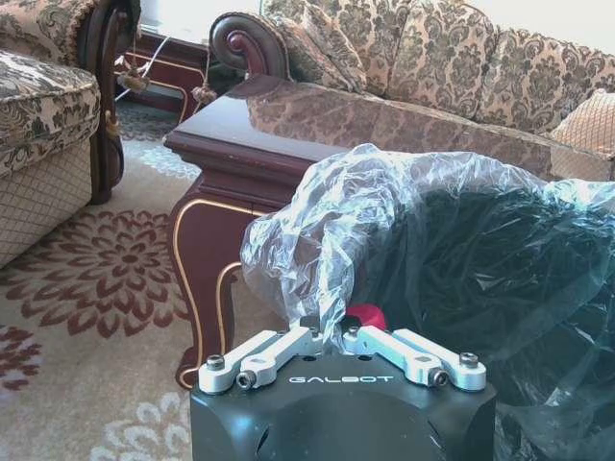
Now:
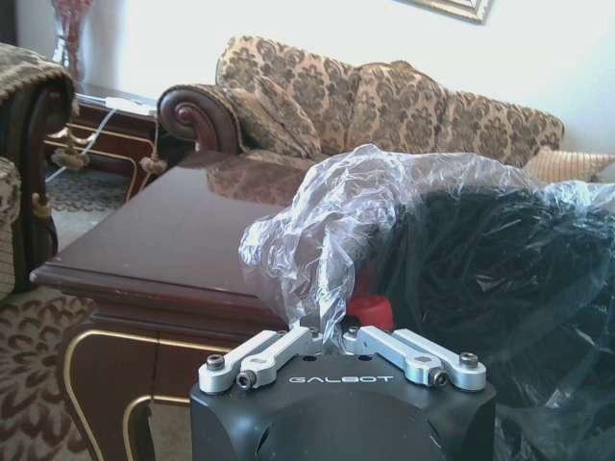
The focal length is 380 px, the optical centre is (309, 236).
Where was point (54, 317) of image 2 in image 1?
[125, 225]
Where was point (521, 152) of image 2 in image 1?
[573, 95]
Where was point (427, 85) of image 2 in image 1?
[478, 20]
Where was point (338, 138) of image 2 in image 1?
[382, 76]
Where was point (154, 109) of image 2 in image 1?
[206, 37]
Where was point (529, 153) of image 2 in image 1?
[582, 96]
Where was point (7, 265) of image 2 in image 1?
[86, 175]
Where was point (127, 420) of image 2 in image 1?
[220, 283]
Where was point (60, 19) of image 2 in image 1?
out of view
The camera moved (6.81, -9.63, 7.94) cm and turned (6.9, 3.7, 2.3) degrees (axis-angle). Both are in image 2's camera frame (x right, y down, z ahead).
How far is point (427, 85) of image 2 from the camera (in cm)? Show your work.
Match in image 1: (478, 20)
Lens distortion: small
With the camera's turn undone = (478, 20) rotated by (-6.9, -3.7, -2.3) degrees = (434, 76)
Parallax in y = 76 - 85 = -9 px, too small to triangulate
Estimated depth ≈ 211.4 cm
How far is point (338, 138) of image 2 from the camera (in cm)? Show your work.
Match in image 1: (382, 76)
Lens distortion: small
With the camera's turn undone = (382, 76) rotated by (-6.9, -3.7, -2.3) degrees = (349, 127)
Parallax in x = 349 - 338 = 11 px
Pixels from centre = 349 - 309 = 40 px
Depth = (focal length × move right - pixels from centre × move ahead) / parallax = (380 × 6.81 - 40 × 7.94) / 11 = (2587.8 - 317.6) / 11 = 2270.2 / 11 = 206.4 cm
